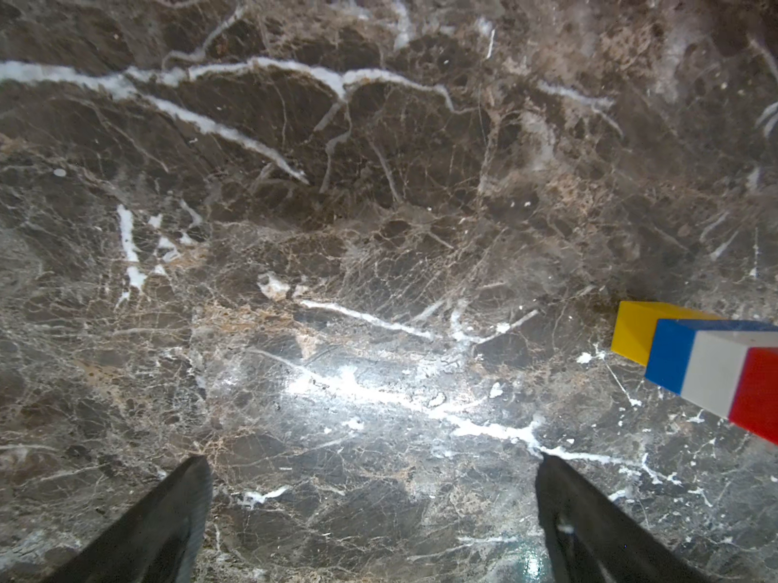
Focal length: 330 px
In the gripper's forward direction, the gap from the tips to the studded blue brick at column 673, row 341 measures 0.075 m.
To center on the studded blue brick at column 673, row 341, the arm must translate right.
